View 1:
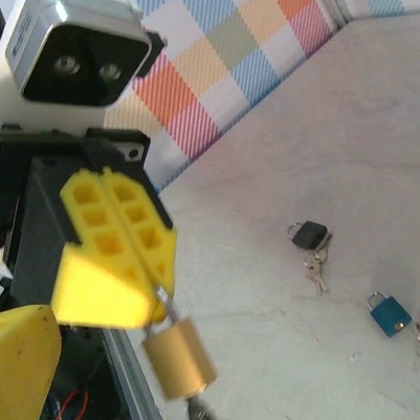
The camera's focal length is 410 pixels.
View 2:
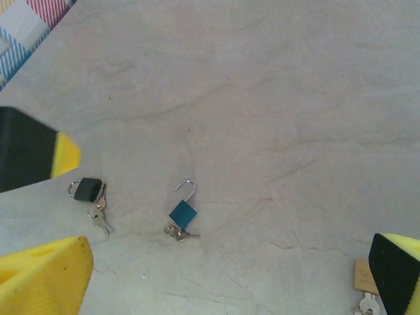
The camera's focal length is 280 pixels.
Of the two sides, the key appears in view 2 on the left.
